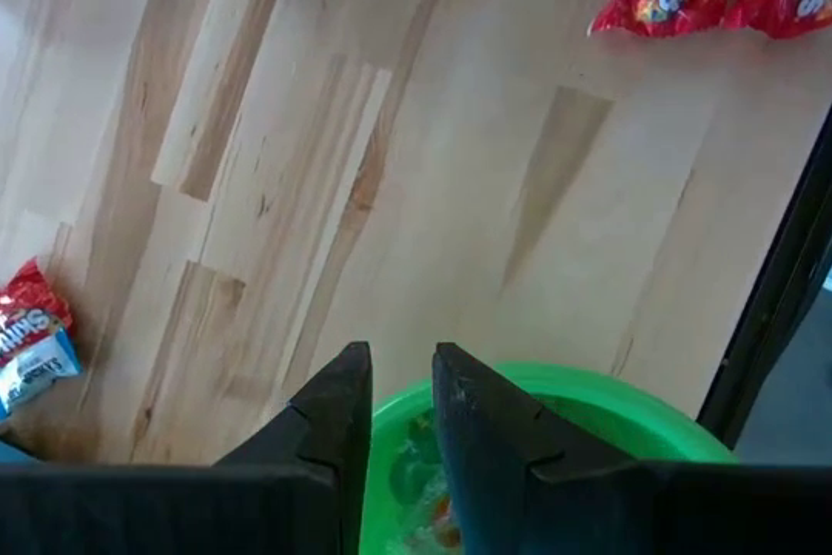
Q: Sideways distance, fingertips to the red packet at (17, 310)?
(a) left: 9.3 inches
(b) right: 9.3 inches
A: (a) left: 9.3 inches
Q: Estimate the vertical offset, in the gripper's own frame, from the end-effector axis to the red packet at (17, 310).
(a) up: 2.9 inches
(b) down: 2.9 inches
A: (b) down: 2.9 inches
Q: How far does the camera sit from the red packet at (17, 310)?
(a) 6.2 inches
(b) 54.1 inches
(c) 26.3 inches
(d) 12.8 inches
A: (d) 12.8 inches
